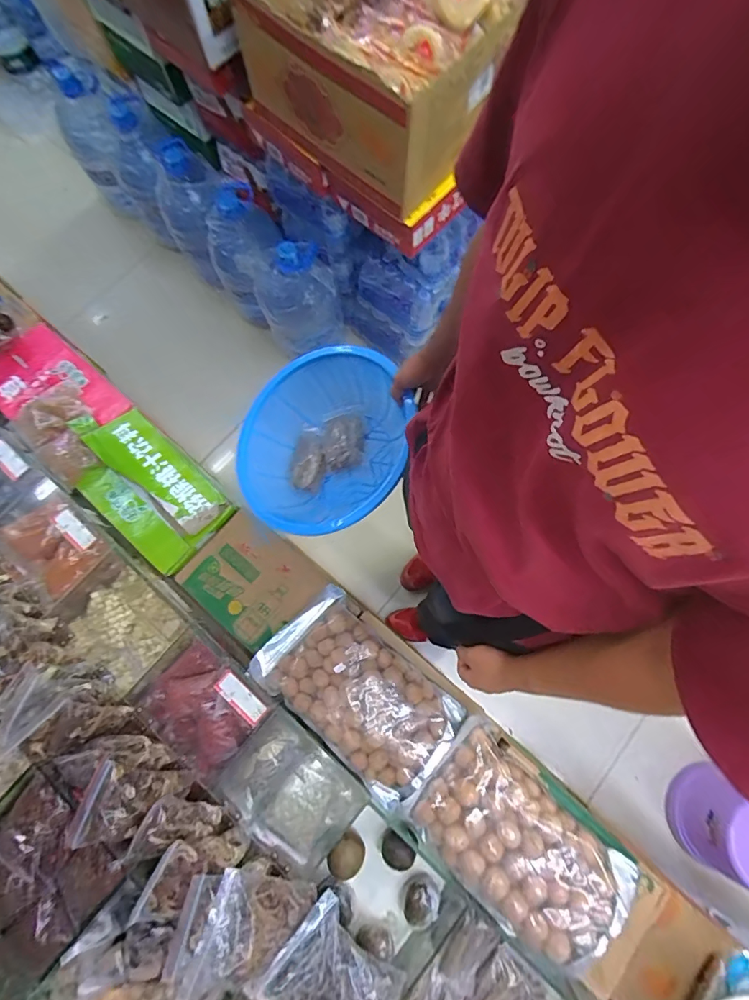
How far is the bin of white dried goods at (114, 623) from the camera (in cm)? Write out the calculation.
Opposite edges: (78, 583), (158, 663)
Real span ≈ 19.7 cm
Span in the image = √((158 − 78)² + (663 − 583)²) = 113 px
Focal length ≈ 460 px
Depth = focal length × real span ÷ span in the image = 460 × 19.7 ÷ 113 = 80.2 cm
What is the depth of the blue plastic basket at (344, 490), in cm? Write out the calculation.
Opposite edges: (324, 347), (324, 535)
Real span ≈ 34.7 cm
Span in the image = 535 − 347 = 188 px
Depth = focal length × real span ÷ span in the image = 460 × 34.7 ÷ 188 = 84.9 cm
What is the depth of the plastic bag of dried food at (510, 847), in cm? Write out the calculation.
Opposite edges: (440, 763), (619, 934)
Real span ≈ 37.4 cm
Span in the image = √((619 − 440)² + (934 − 763)²) = 248 px
Depth = focal length × real span ÷ span in the image = 460 × 37.4 ÷ 248 = 69.4 cm
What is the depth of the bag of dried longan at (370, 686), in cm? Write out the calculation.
Opposite edges: (287, 624), (435, 767)
Real span ≈ 34.3 cm
Span in the image = √((435 − 287)² + (767 − 624)²) = 206 px
Depth = focal length × real span ÷ span in the image = 460 × 34.3 ÷ 206 = 76.6 cm
